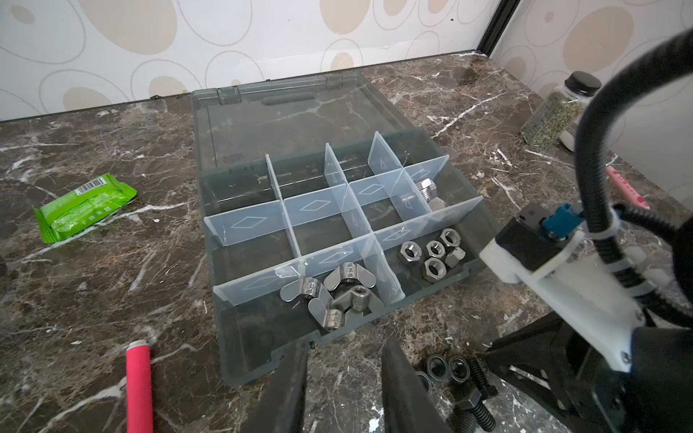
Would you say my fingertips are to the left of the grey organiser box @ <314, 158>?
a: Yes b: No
b

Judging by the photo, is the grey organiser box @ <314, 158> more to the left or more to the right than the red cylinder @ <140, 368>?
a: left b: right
b

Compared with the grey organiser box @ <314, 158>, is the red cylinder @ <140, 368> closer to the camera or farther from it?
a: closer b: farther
a

